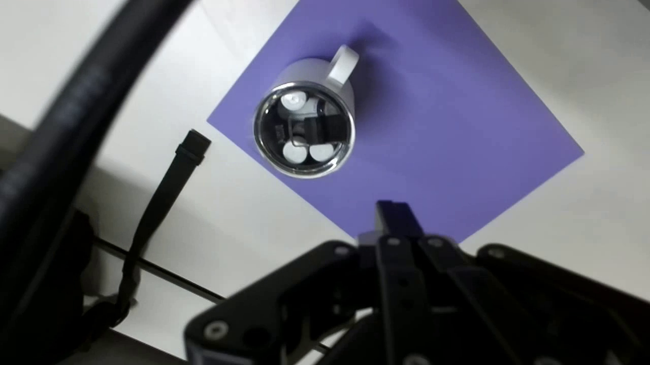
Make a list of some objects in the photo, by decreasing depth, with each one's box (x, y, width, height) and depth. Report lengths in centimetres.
black strap: [84, 129, 127, 214], 42.9 cm
purple paper sheet: [208, 0, 375, 242], 40.2 cm
white cylinder: [282, 137, 26, 27], 32.8 cm
white cylinder: [309, 143, 25, 19], 32.6 cm
black strap: [295, 115, 54, 29], 30.9 cm
white cylinder: [281, 91, 26, 20], 30.6 cm
white mug: [253, 45, 106, 133], 29.5 cm

